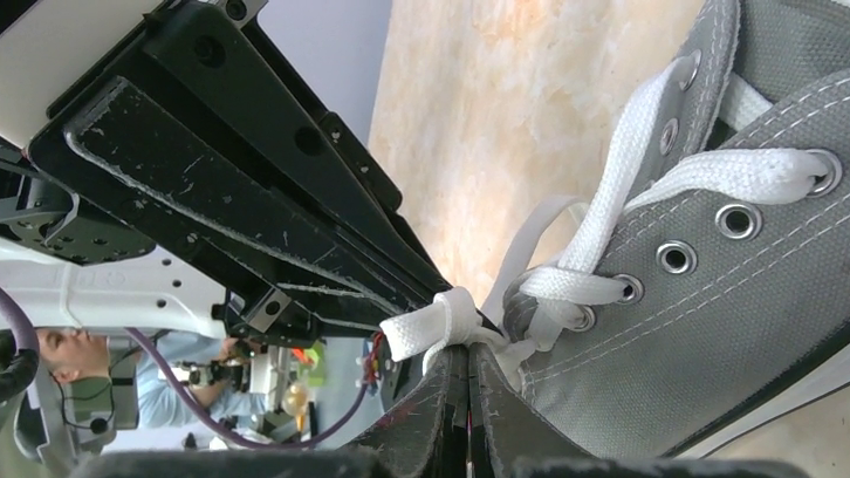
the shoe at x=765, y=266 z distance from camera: 11 cm
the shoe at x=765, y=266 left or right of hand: right
